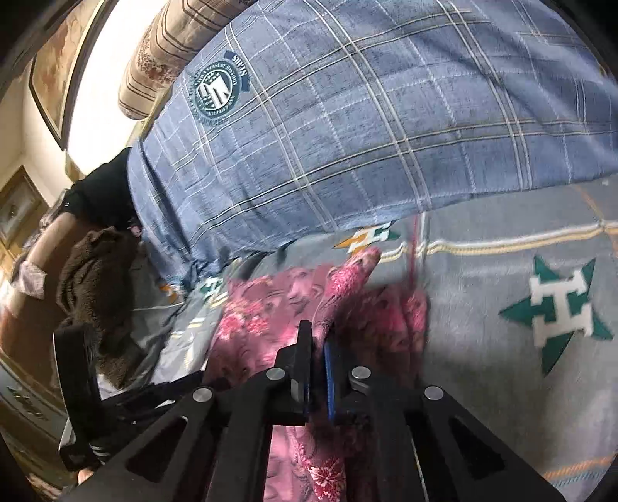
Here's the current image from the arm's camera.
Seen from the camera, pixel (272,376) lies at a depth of seventy-nine millimetres.
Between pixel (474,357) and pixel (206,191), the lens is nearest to pixel (474,357).
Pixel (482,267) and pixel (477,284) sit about nineteen millimetres from each other.
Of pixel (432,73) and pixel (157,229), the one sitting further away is pixel (157,229).
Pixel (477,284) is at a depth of one hundred sixty-six millimetres.
